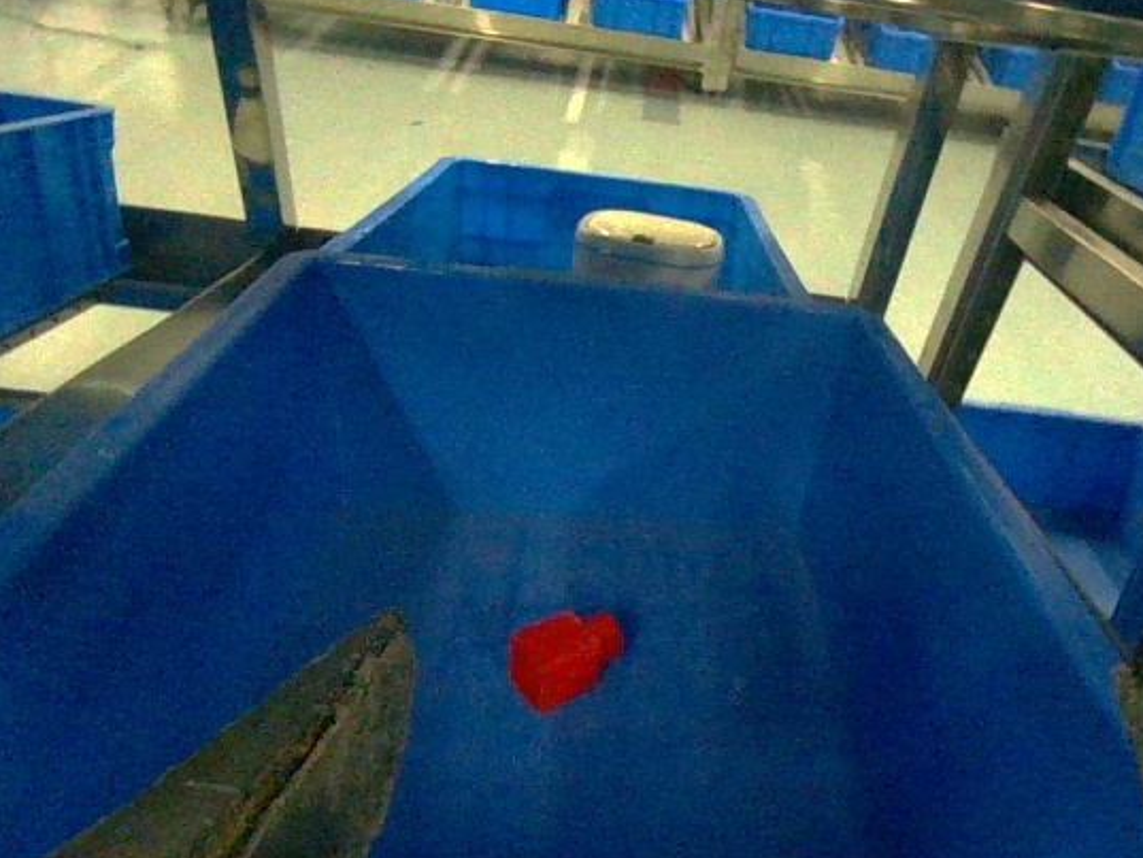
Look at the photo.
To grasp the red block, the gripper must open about 6.5 cm.
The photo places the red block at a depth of 43.7 cm.
